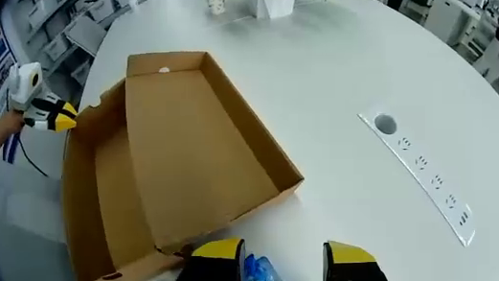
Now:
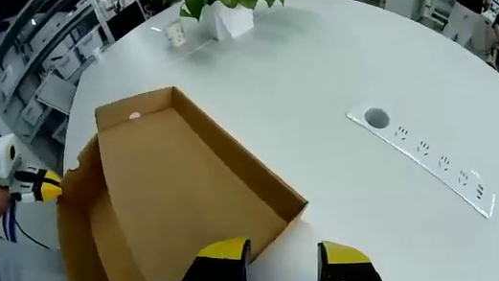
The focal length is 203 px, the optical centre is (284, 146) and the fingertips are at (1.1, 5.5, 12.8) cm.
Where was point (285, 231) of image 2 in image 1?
[276, 199]
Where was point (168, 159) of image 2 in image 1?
[190, 115]
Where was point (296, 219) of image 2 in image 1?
[289, 191]
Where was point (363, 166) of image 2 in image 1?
[362, 163]
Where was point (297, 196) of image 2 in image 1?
[296, 172]
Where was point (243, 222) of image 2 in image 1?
[242, 187]
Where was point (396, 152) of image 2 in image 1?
[396, 159]
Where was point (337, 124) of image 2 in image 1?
[348, 121]
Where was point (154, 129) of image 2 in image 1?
[180, 87]
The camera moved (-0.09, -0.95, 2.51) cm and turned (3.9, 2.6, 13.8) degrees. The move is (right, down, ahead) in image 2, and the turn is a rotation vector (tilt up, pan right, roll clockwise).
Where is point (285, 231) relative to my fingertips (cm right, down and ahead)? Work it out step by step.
In image 1: (276, 199)
Lens distortion: too large to triangulate
Estimated depth ≈ 18.7 cm
Right of the camera ≈ 0.2 cm
Down from the camera ≈ 8.4 cm
Offset = (right, down, depth) - fingertips = (0.2, 8.4, 18.7) - (1.1, 5.5, 12.8) = (-0.9, 2.9, 5.9) cm
Between the fingers? no
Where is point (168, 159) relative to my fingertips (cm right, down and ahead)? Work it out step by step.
In image 1: (190, 115)
Lens distortion: too large to triangulate
Estimated depth ≈ 23.1 cm
Right of the camera ≈ -15.0 cm
Down from the camera ≈ 1.7 cm
Offset = (right, down, depth) - fingertips = (-15.0, 1.7, 23.1) - (1.1, 5.5, 12.8) = (-16.1, -3.8, 10.3) cm
Between the fingers? no
